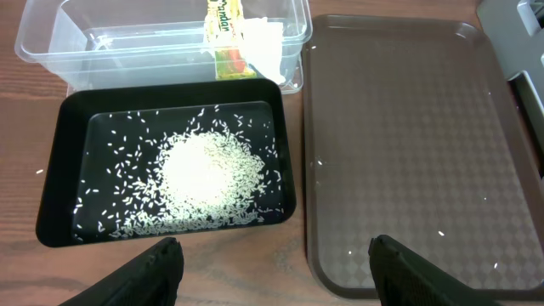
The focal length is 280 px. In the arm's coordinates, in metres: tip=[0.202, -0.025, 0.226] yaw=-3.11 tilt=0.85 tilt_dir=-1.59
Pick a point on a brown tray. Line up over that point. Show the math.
Brown tray: at (408, 119)
Where the gripper would land: (260, 263)
Error right in the image ≈ 0.199 m
Error up in the image ≈ 0.188 m
Image right, in the arm's axes = (cos(yaw), sin(yaw)) = (cos(-3.11), sin(-3.11)) = (-1.000, -0.032)
Image up, in the arm's axes = (-sin(yaw), cos(yaw)) = (0.032, -1.000)
Move = error right · image right + error up · image up = 0.199 · (-1.000, -0.032) + 0.188 · (0.032, -1.000) = (-0.193, -0.194) m
Goal = tip + move = (0.202, -0.025) + (-0.193, -0.194) = (0.009, -0.219) m
Distance to move = √((-0.193)² + (-0.194)²) = 0.274 m
Lined up already (within 0.02 m)? 0.274 ≥ 0.02, so no
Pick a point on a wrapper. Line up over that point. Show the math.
Wrapper: at (223, 15)
Where the gripper would land: (260, 263)
Error right in the image ≈ -0.059 m
Error up in the image ≈ 0.297 m
Image right, in the arm's axes = (cos(yaw), sin(yaw)) = (cos(-3.11), sin(-3.11)) = (-1.000, -0.032)
Image up, in the arm's axes = (-sin(yaw), cos(yaw)) = (0.032, -1.000)
Move = error right · image right + error up · image up = -0.059 · (-1.000, -0.032) + 0.297 · (0.032, -1.000) = (0.069, -0.295) m
Goal = tip + move = (0.202, -0.025) + (0.069, -0.295) = (0.271, -0.320) m
Distance to move = √(0.069² + (-0.295)²) = 0.303 m
Lined up already (within 0.02 m)? 0.303 ≥ 0.02, so no
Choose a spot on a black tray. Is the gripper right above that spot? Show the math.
Black tray: at (51, 231)
Where the gripper would land: (260, 263)
Error right in the image ≈ -0.223 m
Error up in the image ≈ 0.028 m
Image right, in the arm's axes = (cos(yaw), sin(yaw)) = (cos(-3.11), sin(-3.11)) = (-1.000, -0.032)
Image up, in the arm's axes = (-sin(yaw), cos(yaw)) = (0.032, -1.000)
Move = error right · image right + error up · image up = -0.223 · (-1.000, -0.032) + 0.028 · (0.032, -1.000) = (0.224, -0.021) m
Goal = tip + move = (0.202, -0.025) + (0.224, -0.021) = (0.426, -0.046) m
Distance to move = √(0.224² + (-0.021)²) = 0.225 m
Lined up (within 0.02 m)? 0.225 ≥ 0.02, so no
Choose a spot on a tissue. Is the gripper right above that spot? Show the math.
Tissue: at (265, 42)
Where the gripper would land: (260, 263)
Error right in the image ≈ -0.003 m
Error up in the image ≈ 0.227 m
Image right, in the arm's axes = (cos(yaw), sin(yaw)) = (cos(-3.11), sin(-3.11)) = (-1.000, -0.032)
Image up, in the arm's axes = (-sin(yaw), cos(yaw)) = (0.032, -1.000)
Move = error right · image right + error up · image up = -0.003 · (-1.000, -0.032) + 0.227 · (0.032, -1.000) = (0.010, -0.227) m
Goal = tip + move = (0.202, -0.025) + (0.010, -0.227) = (0.212, -0.252) m
Distance to move = √(0.010² + (-0.227)²) = 0.227 m
Lined up (within 0.02 m)? 0.227 ≥ 0.02, so no
